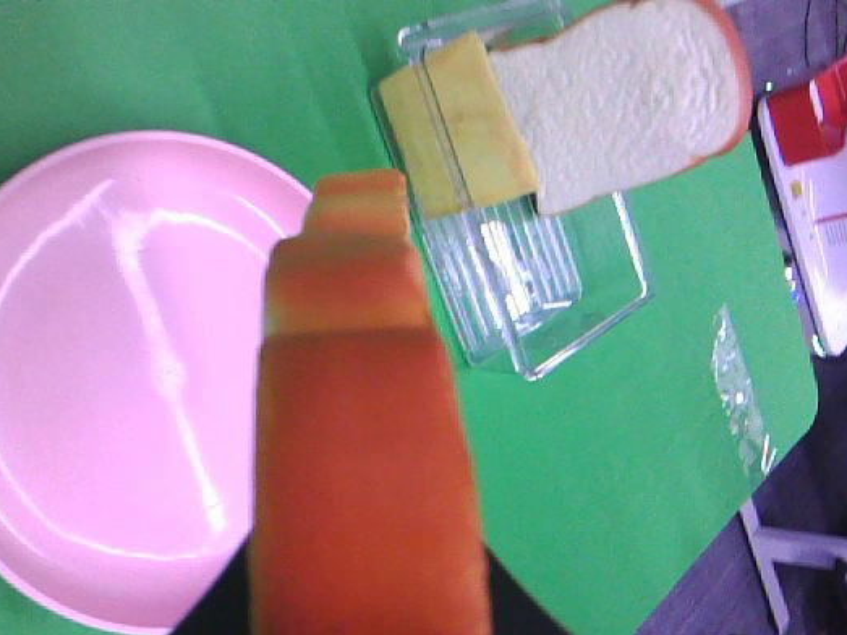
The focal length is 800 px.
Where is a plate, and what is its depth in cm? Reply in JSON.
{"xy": [89, 332], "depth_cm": 32.6}
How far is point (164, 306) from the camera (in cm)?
34.6
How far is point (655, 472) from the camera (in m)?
0.58
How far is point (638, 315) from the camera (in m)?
0.58
